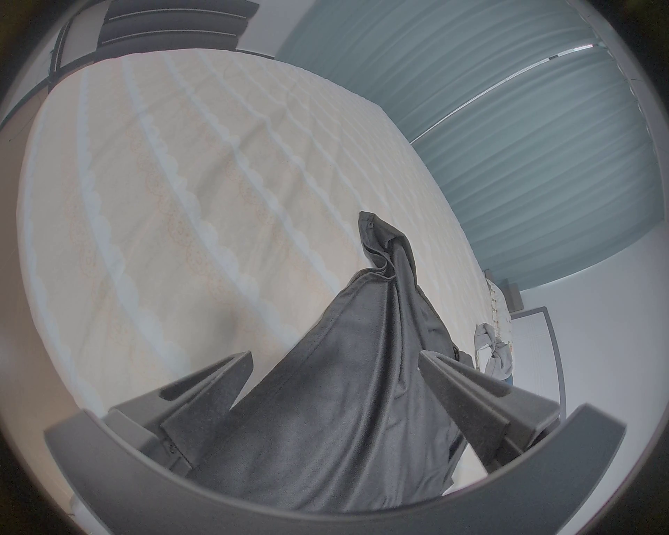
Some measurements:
(1) From the camera's point of view, is the spot at pixel (269, 374) or the spot at pixel (473, 301) farther away?
A) the spot at pixel (269, 374)
B) the spot at pixel (473, 301)
Solution: B) the spot at pixel (473, 301)
(2) what is distance of the spot at pixel (299, 195) to the camera
A) 14.0 inches
B) 4.6 inches
C) 24.4 inches
D) 8.1 inches
Solution: D) 8.1 inches
(3) How far from the camera would you say the spot at pixel (266, 254) is?
A) 4.4 inches
B) 3.1 inches
C) 8.8 inches
D) 6.2 inches
Solution: D) 6.2 inches
(4) Estimate depth: the spot at pixel (468, 209).
A) 22.6 inches
B) 218.6 inches
C) 102.6 inches
D) 48.2 inches
Solution: D) 48.2 inches
(5) How far is the spot at pixel (336, 293) from where the picture was taken?
A) 7.6 inches
B) 4.1 inches
Solution: A) 7.6 inches
(6) Please tell me the depth of the spot at pixel (323, 317) as seen from the camera.
A) 13.4 inches
B) 6.6 inches
Solution: B) 6.6 inches
(7) how far the spot at pixel (266, 254) from the spot at pixel (336, 293)
A) 3.2 inches
B) 0.3 inches
C) 1.5 inches
D) 0.7 inches
Solution: A) 3.2 inches
